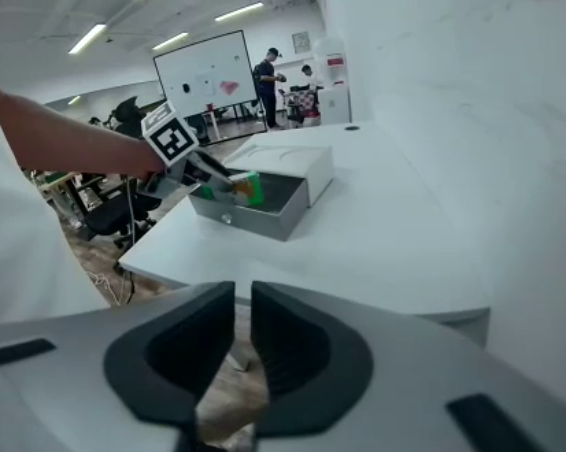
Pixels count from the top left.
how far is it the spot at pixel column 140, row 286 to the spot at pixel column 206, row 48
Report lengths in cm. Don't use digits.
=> two hundred fifty-five centimetres
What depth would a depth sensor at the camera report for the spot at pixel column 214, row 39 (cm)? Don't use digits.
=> one hundred sixty-nine centimetres
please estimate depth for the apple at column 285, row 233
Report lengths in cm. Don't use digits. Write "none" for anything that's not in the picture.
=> none
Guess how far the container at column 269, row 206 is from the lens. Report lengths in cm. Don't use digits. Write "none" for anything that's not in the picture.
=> forty-three centimetres
